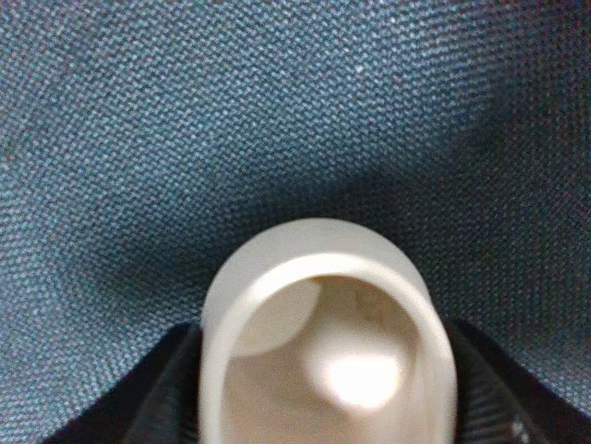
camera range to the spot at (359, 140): 12 centimetres
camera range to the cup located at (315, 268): 10 centimetres
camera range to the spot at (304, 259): 10 centimetres
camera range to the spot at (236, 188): 13 centimetres
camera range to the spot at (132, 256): 13 centimetres
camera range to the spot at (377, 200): 13 centimetres
